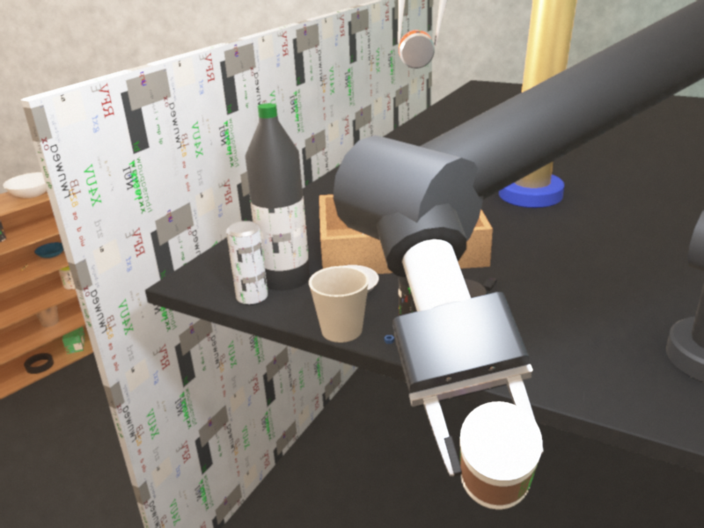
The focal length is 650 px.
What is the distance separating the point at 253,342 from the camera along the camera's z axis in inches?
69.99

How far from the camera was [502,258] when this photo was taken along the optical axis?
3.897ft

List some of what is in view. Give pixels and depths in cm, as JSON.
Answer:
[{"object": "cup", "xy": [340, 309], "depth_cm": 93.8}, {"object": "bottle", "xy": [278, 201], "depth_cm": 104.1}, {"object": "can", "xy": [247, 262], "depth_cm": 104.0}]

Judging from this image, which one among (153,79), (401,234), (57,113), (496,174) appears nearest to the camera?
(401,234)

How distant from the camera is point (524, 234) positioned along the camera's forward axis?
1269 mm

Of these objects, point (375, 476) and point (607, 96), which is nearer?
point (607, 96)

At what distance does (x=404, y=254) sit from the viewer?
0.575 m

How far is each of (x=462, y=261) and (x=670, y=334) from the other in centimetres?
36.7

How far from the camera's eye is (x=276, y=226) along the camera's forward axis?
3.481ft

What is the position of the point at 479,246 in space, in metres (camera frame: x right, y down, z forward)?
(0.225, -0.030, 1.143)

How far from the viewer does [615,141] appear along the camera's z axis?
1.734 metres

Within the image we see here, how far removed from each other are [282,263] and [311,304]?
0.088 m

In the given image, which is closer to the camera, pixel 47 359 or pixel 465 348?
pixel 465 348

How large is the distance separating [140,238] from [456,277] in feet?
3.110

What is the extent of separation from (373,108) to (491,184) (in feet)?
5.178

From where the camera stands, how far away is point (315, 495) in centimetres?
190.6

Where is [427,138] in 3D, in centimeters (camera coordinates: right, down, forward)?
(21.3, -35.4, 182.4)

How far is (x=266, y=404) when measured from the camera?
6.235 feet
